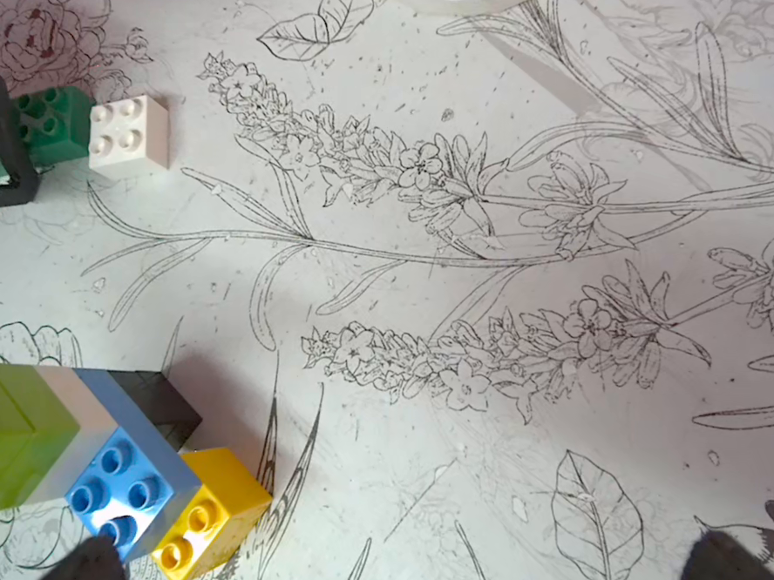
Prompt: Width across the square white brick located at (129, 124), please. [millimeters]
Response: about 38 mm

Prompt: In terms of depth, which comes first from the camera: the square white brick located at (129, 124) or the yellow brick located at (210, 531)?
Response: the yellow brick

